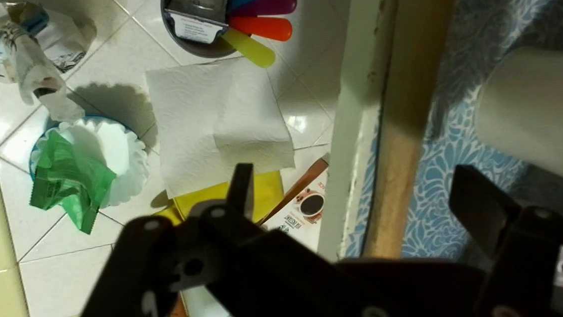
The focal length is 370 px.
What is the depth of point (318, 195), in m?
0.625
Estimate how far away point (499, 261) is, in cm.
8.7
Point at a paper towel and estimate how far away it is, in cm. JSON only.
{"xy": [222, 129], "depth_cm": 52.3}
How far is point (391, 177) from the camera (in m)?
0.164
